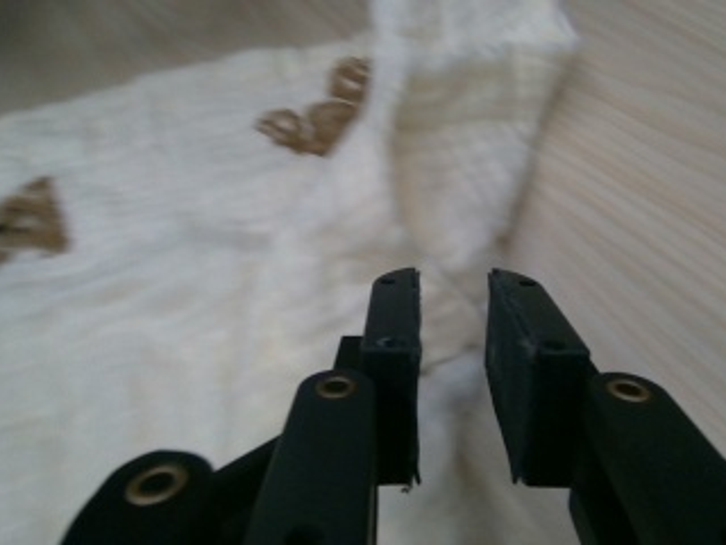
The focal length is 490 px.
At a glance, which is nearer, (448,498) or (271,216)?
(448,498)

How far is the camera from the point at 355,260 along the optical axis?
16.9cm

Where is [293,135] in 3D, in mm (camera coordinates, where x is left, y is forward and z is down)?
(28, 203, -56)

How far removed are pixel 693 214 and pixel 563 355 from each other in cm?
12.7

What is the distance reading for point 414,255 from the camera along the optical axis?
16.6cm

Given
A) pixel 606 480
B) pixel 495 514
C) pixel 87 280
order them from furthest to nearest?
pixel 87 280, pixel 495 514, pixel 606 480

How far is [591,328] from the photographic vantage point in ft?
0.48

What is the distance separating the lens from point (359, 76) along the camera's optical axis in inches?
8.49

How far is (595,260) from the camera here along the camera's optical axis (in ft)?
0.51

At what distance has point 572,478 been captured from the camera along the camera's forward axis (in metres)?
0.07

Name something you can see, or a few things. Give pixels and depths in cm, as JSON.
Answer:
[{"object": "folded cloth", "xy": [153, 319], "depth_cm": 16.9}]

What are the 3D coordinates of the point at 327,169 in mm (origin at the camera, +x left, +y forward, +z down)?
(13, 191, -40)

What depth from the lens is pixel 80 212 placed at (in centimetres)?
19.7

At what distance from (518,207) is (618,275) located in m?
0.04

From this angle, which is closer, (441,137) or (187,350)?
(187,350)

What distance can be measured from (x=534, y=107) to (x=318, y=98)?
9.0 centimetres

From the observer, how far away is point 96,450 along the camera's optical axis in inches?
5.88

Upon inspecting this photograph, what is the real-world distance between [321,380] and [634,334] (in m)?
0.11
